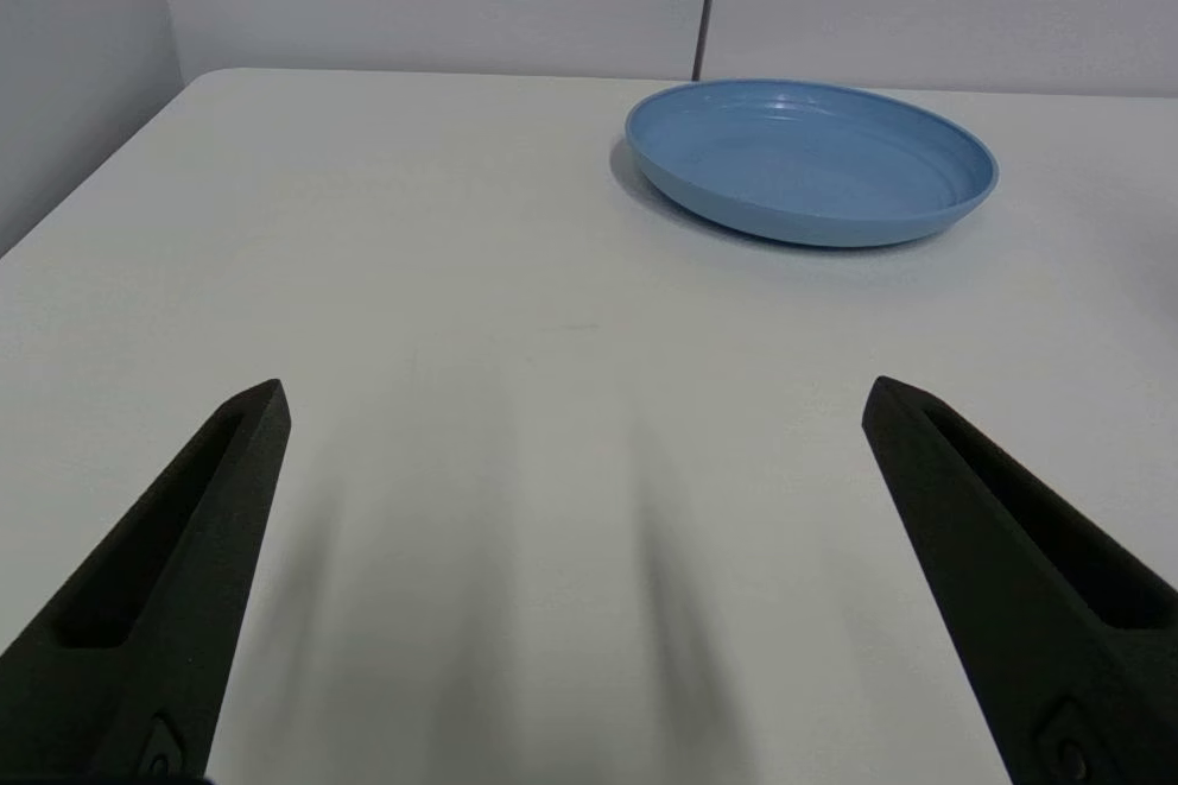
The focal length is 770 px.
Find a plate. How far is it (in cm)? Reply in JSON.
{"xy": [816, 164], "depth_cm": 45.8}
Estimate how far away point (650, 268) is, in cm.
36.4
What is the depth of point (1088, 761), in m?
0.075
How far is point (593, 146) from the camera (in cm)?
47.6
